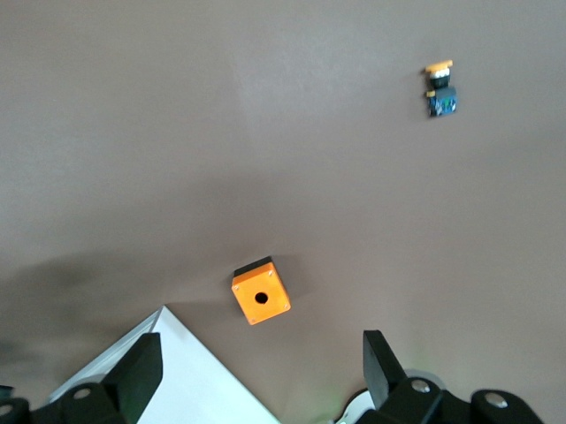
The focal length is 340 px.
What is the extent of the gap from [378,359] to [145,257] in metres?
0.53

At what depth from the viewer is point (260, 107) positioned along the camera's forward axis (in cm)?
53.4

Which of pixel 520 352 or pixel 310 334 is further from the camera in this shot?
pixel 520 352

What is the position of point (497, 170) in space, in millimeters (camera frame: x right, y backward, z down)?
(368, -588, -75)

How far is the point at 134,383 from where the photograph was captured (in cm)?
12.2

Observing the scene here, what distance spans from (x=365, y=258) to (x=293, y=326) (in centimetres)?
18.4

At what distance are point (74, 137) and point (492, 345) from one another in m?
0.85

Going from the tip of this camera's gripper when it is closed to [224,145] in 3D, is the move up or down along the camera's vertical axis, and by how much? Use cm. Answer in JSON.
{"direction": "up", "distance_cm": 16.8}

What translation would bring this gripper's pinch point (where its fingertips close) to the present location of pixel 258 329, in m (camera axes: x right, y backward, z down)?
(-0.038, -0.467, 0.156)

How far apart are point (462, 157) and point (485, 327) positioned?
0.34 meters

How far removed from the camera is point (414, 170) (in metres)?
0.58

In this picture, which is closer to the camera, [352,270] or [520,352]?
[352,270]

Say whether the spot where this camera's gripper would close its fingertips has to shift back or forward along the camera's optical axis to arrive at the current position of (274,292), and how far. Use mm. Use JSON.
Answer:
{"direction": "forward", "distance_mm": 384}

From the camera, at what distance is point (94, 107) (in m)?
0.52

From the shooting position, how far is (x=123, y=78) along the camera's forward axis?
0.51 m

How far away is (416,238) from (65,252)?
0.60 metres

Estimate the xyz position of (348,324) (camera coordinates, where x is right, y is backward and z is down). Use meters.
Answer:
(0.120, -0.643, 0.210)

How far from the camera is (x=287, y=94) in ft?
1.74

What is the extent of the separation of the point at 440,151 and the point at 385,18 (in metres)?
0.23

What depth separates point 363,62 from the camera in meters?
0.53

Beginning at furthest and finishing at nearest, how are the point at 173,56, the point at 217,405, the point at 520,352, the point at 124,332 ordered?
1. the point at 520,352
2. the point at 124,332
3. the point at 217,405
4. the point at 173,56

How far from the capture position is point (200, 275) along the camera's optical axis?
1.955ft

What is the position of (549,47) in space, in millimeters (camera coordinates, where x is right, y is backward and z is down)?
(422, -541, -265)

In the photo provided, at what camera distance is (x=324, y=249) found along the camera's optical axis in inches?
23.68

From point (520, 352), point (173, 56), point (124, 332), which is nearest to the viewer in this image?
point (173, 56)

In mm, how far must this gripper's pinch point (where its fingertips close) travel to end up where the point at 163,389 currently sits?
373

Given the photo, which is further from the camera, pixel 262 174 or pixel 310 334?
pixel 310 334
